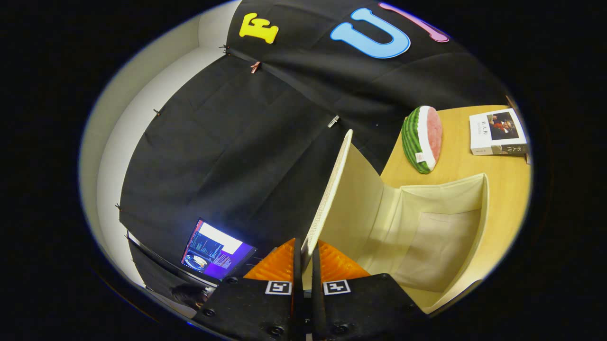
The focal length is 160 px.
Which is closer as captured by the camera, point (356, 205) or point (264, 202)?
point (356, 205)

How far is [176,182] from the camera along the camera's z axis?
777 mm

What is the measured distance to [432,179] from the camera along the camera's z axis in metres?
0.389

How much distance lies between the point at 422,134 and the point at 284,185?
2.546 feet

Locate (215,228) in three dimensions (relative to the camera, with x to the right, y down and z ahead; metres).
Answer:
(-0.486, 0.310, 0.671)

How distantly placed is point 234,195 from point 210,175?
206 mm

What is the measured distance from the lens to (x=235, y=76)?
2.569ft

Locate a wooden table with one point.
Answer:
[502,189]

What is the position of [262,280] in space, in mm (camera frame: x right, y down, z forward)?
(-26, 68, 67)

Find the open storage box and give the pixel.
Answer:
[480, 208]

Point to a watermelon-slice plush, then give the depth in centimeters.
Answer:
[421, 138], 38.3 centimeters

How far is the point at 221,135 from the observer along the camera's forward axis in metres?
0.824

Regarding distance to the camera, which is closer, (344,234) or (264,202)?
(344,234)

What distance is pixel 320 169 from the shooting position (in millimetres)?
968

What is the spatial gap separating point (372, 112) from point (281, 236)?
3.459 feet

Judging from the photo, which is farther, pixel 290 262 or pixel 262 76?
pixel 262 76

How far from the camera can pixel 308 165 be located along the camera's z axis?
951 millimetres

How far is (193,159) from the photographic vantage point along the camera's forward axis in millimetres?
797

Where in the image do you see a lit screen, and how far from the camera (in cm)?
[216, 250], 68.0 cm

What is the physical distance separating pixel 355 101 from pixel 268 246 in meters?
1.196

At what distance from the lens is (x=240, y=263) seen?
71.8cm

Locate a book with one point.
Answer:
[498, 131]
